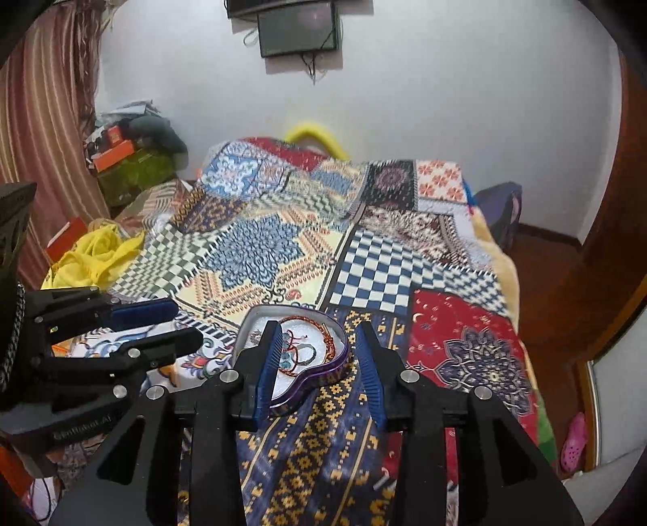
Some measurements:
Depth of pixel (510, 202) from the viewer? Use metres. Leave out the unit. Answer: 0.939
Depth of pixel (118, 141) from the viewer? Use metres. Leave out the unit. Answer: 0.999
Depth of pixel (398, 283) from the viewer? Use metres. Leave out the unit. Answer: 0.276
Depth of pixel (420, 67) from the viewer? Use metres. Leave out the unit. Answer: 0.844
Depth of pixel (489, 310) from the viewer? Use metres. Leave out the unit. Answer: 0.255
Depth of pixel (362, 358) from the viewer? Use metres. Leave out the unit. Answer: 0.104
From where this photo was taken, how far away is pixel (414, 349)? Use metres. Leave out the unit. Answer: 0.211
